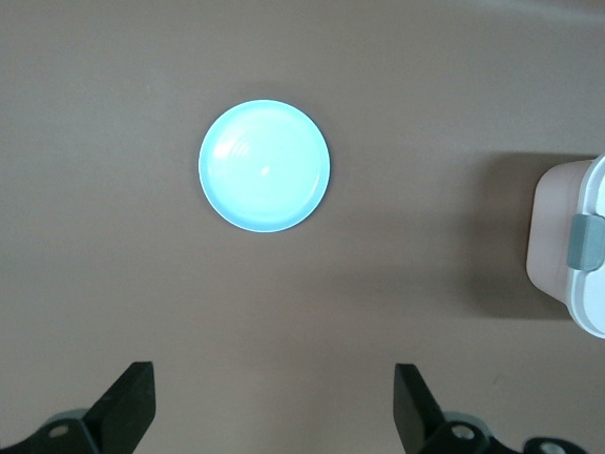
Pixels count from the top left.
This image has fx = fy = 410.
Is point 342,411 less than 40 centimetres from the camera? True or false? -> False.
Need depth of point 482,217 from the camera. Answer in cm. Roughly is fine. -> 62
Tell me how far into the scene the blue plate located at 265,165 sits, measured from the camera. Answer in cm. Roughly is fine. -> 59
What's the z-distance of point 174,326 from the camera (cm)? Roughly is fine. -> 62
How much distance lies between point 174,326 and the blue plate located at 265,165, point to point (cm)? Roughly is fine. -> 28
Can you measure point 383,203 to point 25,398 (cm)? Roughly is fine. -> 64
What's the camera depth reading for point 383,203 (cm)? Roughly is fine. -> 61
